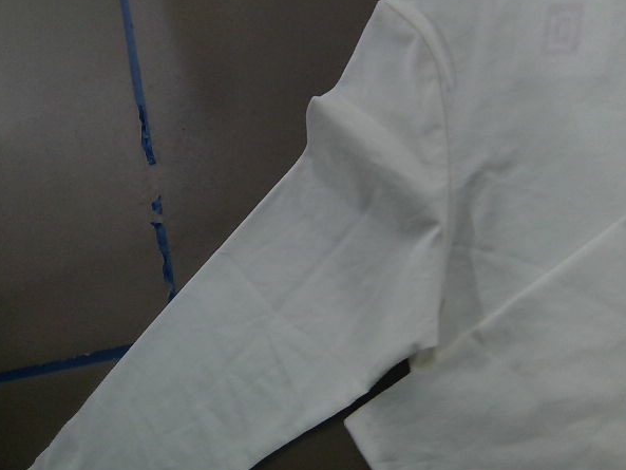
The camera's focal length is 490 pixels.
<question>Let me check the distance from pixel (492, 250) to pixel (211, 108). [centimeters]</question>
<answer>23.5 centimeters</answer>
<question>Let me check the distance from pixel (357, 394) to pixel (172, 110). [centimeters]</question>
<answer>26.4 centimeters</answer>
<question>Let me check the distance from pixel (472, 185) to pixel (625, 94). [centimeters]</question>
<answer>9.0 centimeters</answer>
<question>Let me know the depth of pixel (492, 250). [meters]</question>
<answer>0.282 meters</answer>
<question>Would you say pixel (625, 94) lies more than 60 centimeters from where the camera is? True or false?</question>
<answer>false</answer>
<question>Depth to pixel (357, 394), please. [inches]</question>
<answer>12.4 inches</answer>
